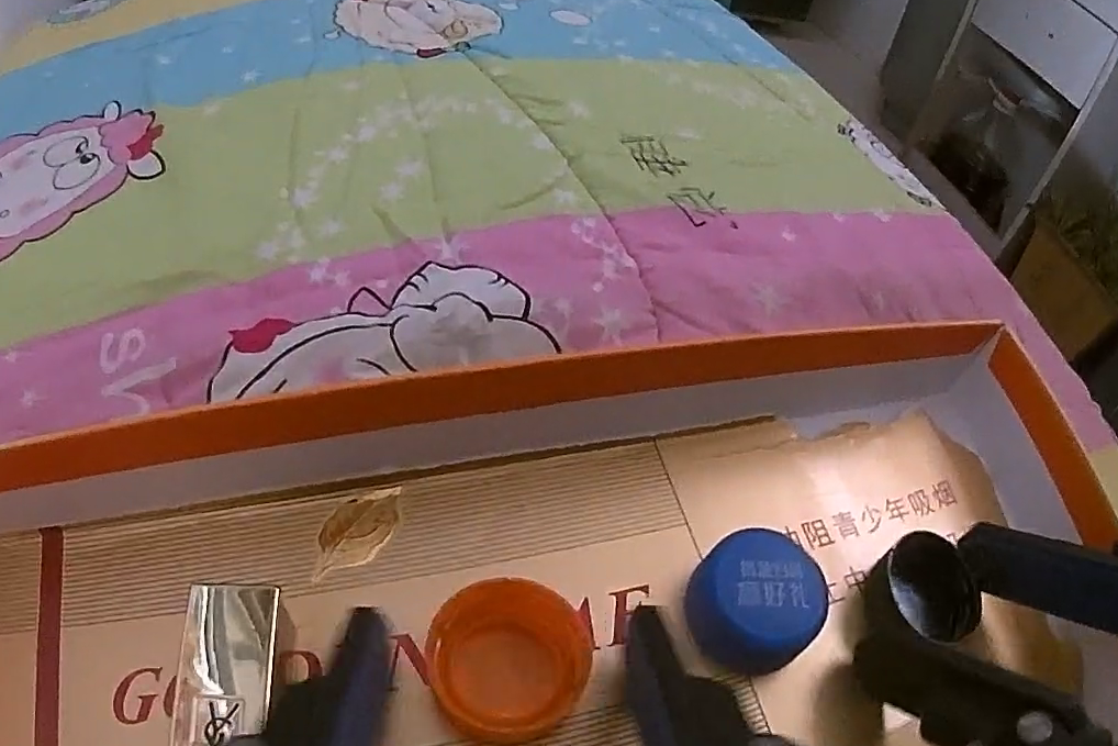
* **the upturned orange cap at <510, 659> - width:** 3.0 centimeters
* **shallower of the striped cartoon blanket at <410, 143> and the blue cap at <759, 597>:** the blue cap
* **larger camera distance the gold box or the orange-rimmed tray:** the orange-rimmed tray
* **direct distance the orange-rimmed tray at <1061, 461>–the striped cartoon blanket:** 23.8 centimeters
